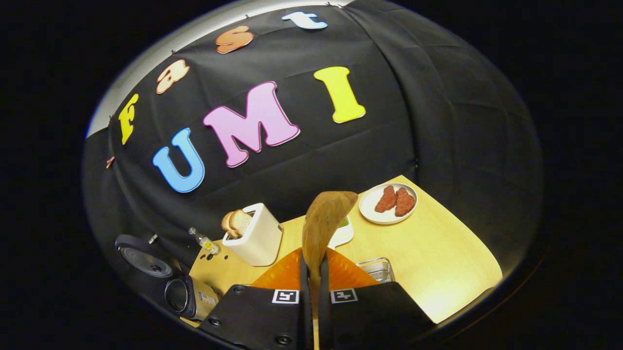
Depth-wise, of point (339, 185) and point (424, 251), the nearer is point (424, 251).
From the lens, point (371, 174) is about 786 mm away.
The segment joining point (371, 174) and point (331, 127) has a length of 351 mm.
